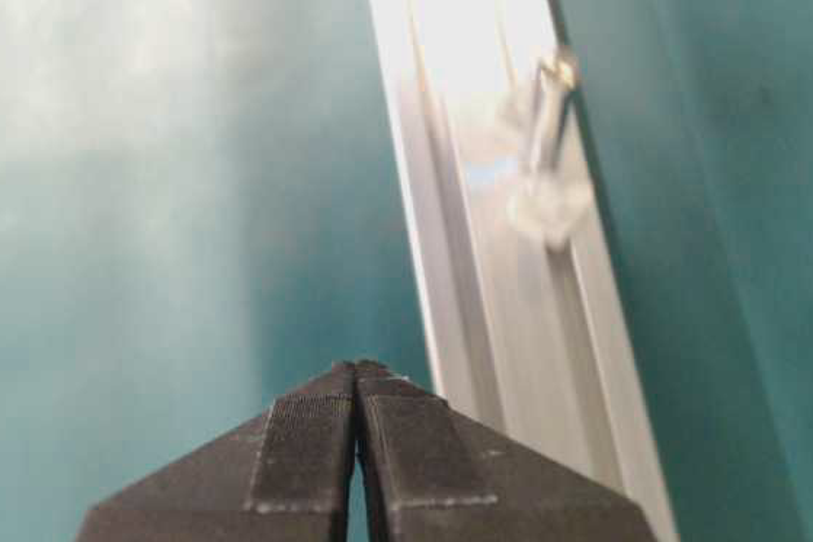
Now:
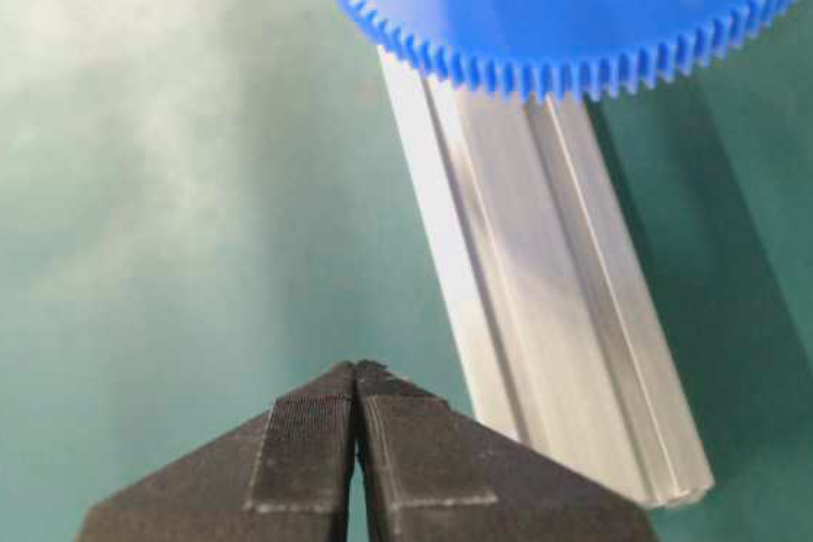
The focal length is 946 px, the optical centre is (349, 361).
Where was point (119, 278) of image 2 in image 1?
[100, 402]
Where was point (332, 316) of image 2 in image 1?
hidden
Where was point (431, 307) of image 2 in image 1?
hidden
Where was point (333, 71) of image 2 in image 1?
[350, 204]
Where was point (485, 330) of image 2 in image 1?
hidden
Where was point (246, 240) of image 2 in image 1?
[241, 378]
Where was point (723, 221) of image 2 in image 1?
[745, 428]
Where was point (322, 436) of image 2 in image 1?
on the gripper
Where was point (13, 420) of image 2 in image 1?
out of view
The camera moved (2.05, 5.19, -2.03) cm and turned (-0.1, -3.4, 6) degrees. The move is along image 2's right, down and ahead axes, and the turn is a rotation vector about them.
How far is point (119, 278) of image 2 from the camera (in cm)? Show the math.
In image 1: (100, 402)
Lens distortion: small
With the camera's turn undone = (100, 402) rotated by (0.1, 3.4, -6) degrees = (165, 422)
Shift in y = 422 − 278 = 144 px
Pixels from centre = 422 − 361 = 61 px
Depth = (focal length × move down − pixels from centre × move ahead) ÷ shift = (946 × 5.19 − 61 × (-2.03)) ÷ 144 = (4909.74 − (-123.83)) ÷ 144 = 5033.57 ÷ 144 = 35.0 cm
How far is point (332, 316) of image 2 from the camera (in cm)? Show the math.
In image 1: hidden, so can't triangulate
Depth by eye ≈ 32.6 cm
